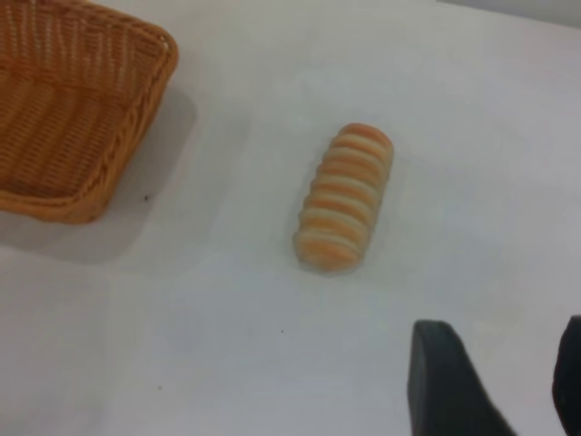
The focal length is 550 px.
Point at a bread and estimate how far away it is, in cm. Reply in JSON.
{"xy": [345, 199], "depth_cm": 46.6}
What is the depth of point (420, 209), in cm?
51.0
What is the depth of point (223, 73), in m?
0.588
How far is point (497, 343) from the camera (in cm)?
45.1
